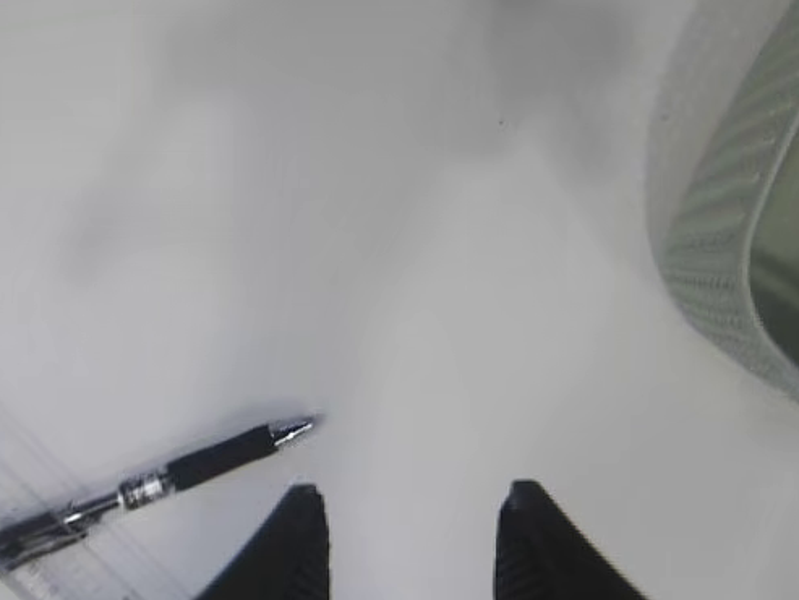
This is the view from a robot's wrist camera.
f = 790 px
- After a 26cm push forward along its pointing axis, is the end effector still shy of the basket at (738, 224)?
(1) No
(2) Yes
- (1)
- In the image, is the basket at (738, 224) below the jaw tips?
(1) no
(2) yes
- (1)
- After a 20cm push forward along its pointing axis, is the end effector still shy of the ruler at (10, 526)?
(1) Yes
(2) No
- (2)
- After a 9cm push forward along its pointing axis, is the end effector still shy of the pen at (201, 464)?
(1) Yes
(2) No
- (1)
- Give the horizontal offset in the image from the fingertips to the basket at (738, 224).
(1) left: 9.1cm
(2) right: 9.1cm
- (2)
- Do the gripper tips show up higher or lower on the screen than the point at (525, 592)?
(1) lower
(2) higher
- (2)
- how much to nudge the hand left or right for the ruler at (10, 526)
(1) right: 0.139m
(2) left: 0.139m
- (2)
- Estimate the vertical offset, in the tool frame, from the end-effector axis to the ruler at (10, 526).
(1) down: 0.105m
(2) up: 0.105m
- (1)
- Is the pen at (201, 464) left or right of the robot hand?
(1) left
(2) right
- (1)
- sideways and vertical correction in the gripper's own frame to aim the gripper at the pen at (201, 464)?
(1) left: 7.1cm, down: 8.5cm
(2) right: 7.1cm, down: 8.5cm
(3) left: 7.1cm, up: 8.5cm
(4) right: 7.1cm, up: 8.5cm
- (1)
